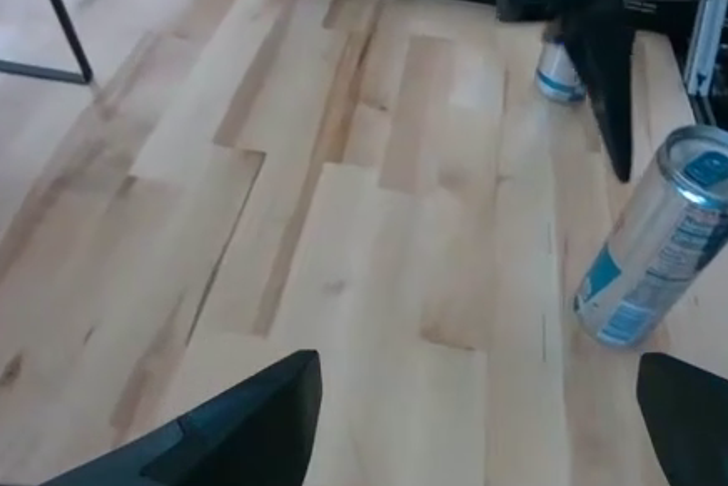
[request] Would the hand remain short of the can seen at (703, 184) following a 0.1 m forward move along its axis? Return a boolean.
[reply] True
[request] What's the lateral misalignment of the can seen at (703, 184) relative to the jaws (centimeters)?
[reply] About 11.4 cm right.
